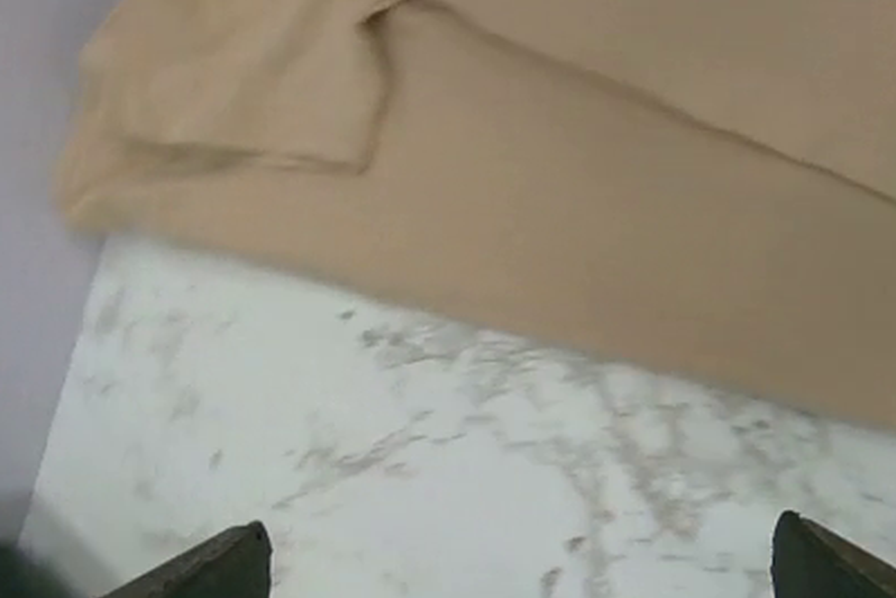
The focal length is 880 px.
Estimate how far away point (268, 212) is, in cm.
45.8
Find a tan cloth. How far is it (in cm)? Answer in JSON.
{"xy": [531, 203], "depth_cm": 37.3}
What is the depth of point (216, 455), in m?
0.49
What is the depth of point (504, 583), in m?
0.38
